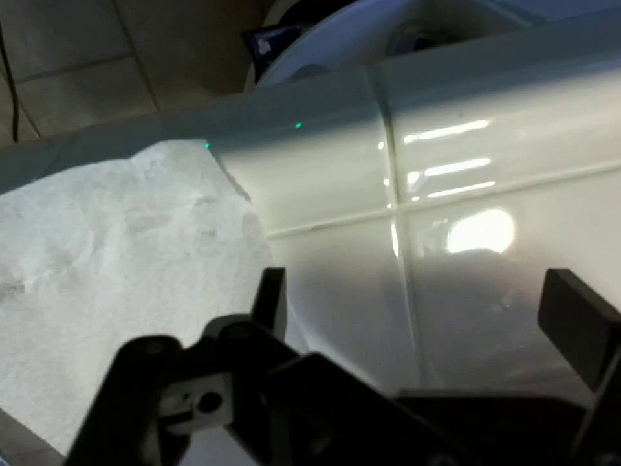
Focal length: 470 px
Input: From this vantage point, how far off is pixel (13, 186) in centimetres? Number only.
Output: 20.5
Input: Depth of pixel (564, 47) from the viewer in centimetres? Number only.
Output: 19.9
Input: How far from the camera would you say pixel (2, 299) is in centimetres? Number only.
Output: 23.6
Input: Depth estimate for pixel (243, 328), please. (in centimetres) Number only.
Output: 11.6
